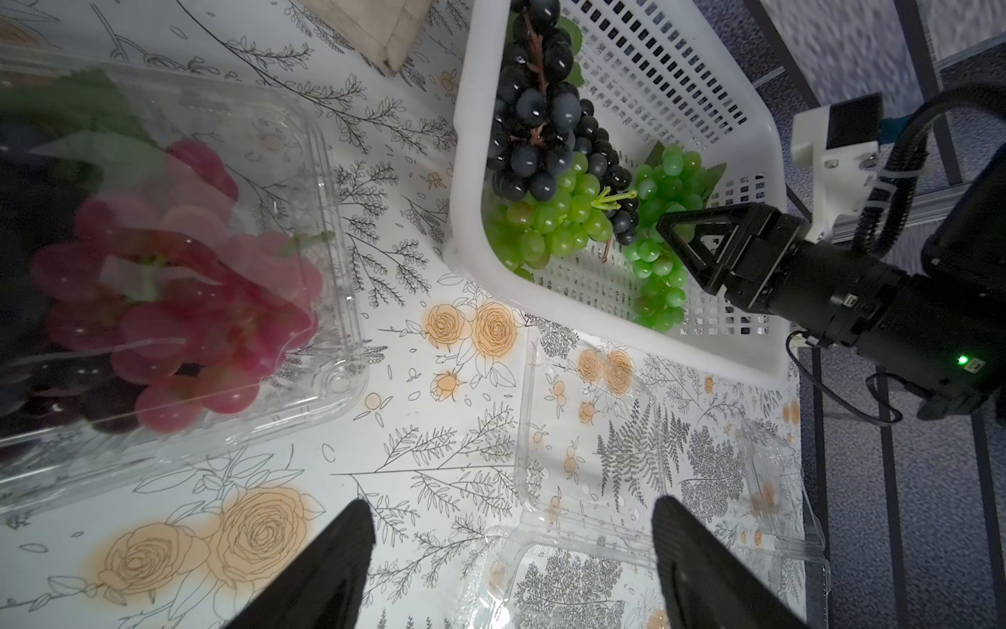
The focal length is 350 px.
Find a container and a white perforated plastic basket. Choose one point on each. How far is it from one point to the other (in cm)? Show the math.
Container: at (155, 276), depth: about 11.3 cm
White perforated plastic basket: at (668, 88), depth: about 32.6 cm
Offset in the image plane: about 31.8 cm
Depth offset = 32.6 - 11.3 = 21.3 cm
Total distance = sqrt(offset in the image plane^2 + depth offset^2) = sqrt(31.8^2 + 21.3^2) = 38.3 cm
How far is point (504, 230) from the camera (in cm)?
23.6
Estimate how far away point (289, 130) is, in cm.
20.1
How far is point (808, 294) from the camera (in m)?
0.231
